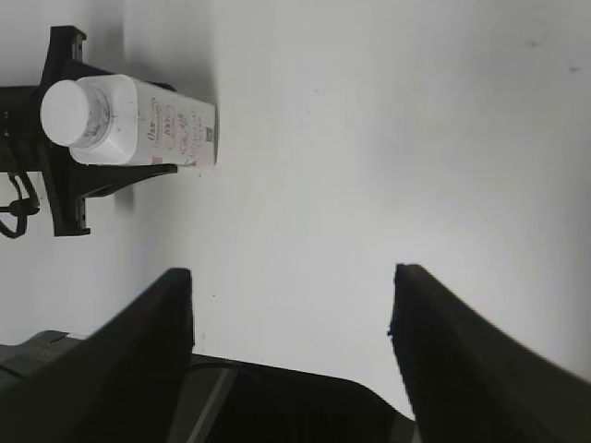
Please give distance of the spot at (x=91, y=350) from the bottle at (x=152, y=125). 234 mm
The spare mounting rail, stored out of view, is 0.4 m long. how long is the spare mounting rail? 0.4 m
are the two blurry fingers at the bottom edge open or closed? Open
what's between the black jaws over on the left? A bottle with a white cap
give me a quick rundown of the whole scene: A pale bottle with a white cap and printed label sits at the upper left between the jaws of a black gripper-like device. Most of the view is a plain, light-coloured surface with nothing else on it. Two dark, blurry gripper fingers stand apart at the bottom edge.
